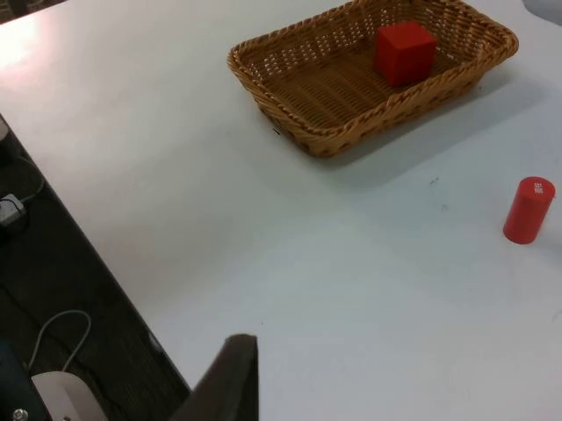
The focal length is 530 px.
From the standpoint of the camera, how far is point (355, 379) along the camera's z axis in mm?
407

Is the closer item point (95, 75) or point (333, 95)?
point (333, 95)

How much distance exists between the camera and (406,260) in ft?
1.578

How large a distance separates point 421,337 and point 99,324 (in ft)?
3.517

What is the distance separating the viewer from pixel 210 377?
3.67 inches

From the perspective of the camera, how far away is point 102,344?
4.242ft

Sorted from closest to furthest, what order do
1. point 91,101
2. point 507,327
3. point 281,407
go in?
point 281,407 < point 507,327 < point 91,101

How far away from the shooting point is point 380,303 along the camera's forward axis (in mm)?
452

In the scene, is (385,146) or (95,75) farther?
(95,75)

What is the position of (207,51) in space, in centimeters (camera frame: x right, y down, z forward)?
(-9.8, -23.8, 73.2)

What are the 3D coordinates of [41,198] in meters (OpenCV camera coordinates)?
(-0.722, -0.083, 1.636)

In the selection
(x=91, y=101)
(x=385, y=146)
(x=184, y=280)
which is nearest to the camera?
(x=184, y=280)

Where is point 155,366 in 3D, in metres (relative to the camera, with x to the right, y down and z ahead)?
(-0.288, 0.327, 1.249)

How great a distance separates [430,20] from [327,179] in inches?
11.50

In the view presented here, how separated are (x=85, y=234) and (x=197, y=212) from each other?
10.8 centimetres

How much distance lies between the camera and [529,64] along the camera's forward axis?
676mm

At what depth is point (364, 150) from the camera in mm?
582

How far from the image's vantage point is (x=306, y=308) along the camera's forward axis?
45.1 centimetres

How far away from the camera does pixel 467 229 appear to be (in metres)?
0.502

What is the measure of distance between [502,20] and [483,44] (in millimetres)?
150

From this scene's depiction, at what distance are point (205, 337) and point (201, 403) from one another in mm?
362

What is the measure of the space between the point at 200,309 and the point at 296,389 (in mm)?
109

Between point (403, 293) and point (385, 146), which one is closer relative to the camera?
point (403, 293)
